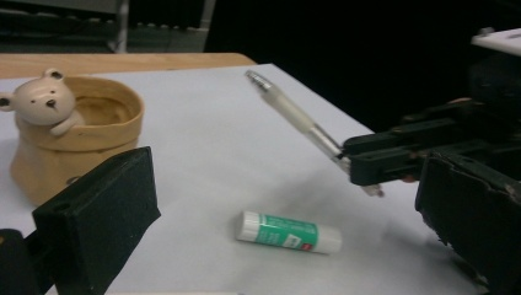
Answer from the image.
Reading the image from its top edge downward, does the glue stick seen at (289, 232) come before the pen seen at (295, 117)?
no
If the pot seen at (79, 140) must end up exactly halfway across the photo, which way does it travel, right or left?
right
